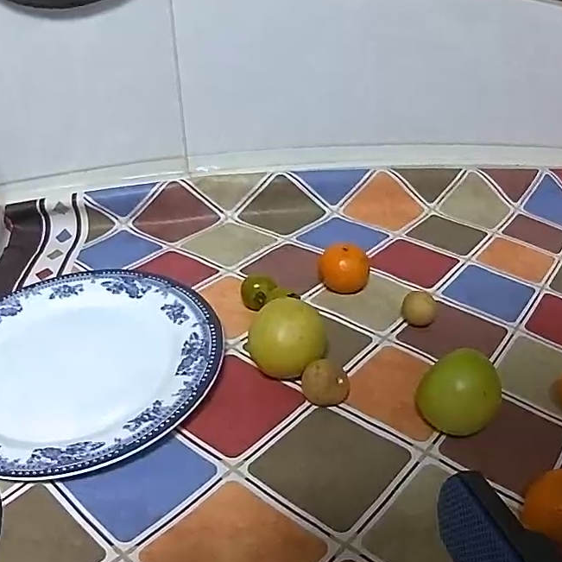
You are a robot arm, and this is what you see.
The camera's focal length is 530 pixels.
Question: Moving the small brown fruit at [325, 382] toward the blue-rimmed plate at [72, 373]: is that a move to the left or to the right in this view?
Answer: left

Question: Image-space vertical direction needed to move the big green fruit at [459, 393] onto the pale small fruit at [419, 308]: up or down?
Answer: up

Question: If the pale small fruit at [419, 308] stays put, which way does the blue-rimmed plate at [72, 373] go to reach it, right or left?
Answer: right

Question: hey, in this photo is the blue-rimmed plate at [72, 373] on the left or right side of the big green fruit at [459, 393]?
Answer: left

Question: Horizontally in the photo, is the path from the blue-rimmed plate at [72, 373] to the yellow-green fruit at [287, 337] to the right or to the left?
Answer: right

